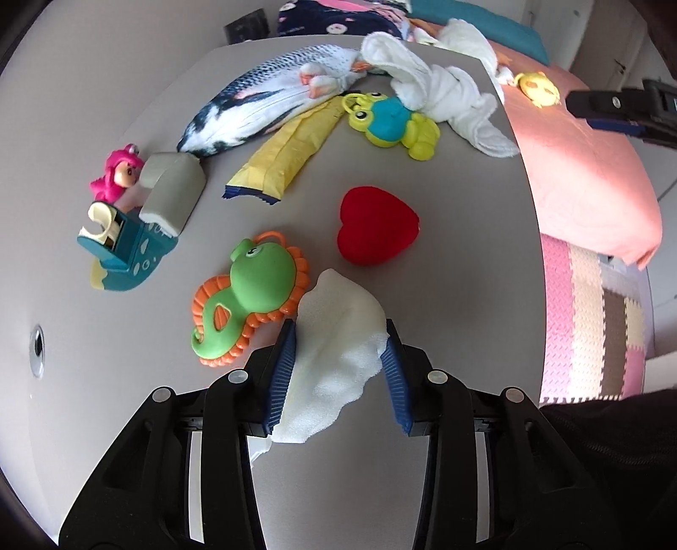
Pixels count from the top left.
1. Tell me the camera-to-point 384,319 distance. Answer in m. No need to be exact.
0.11
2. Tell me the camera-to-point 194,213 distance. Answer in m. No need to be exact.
0.17
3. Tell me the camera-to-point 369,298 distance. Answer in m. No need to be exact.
0.12
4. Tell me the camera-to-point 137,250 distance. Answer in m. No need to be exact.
0.16
